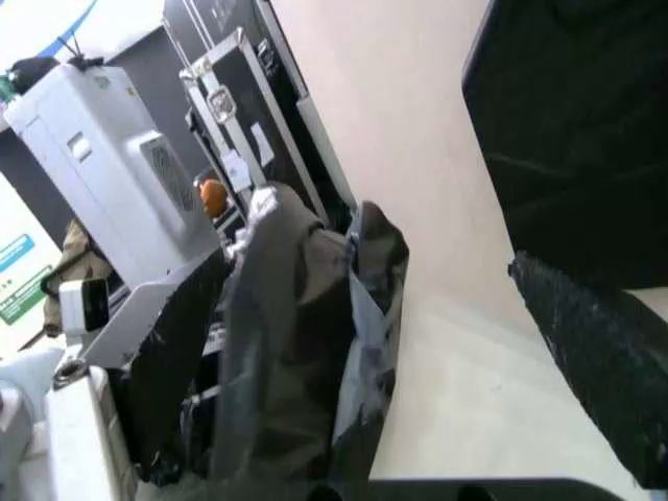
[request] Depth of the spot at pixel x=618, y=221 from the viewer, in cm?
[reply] 35.3 centimetres
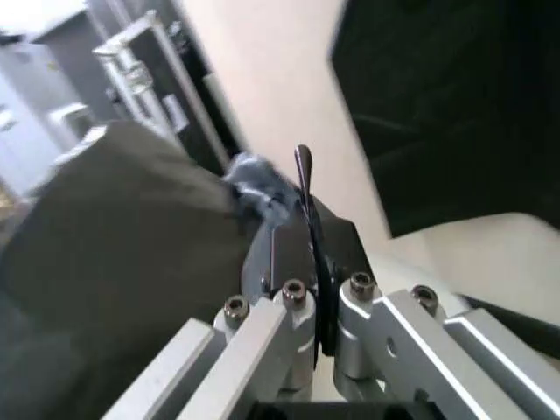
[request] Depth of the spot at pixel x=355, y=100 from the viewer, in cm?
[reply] 38.6 centimetres
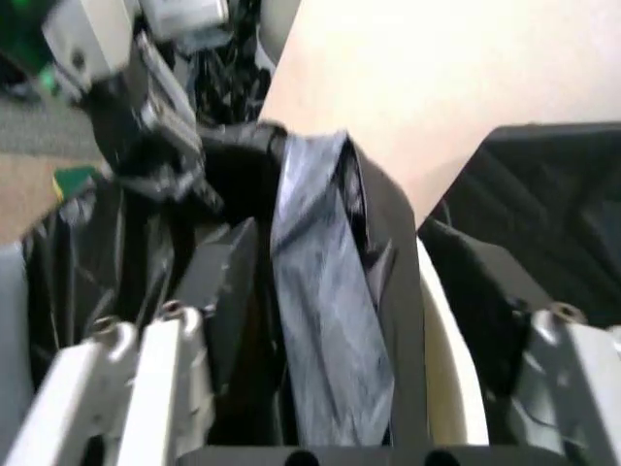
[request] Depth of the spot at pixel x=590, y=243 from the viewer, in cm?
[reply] 28.6 centimetres
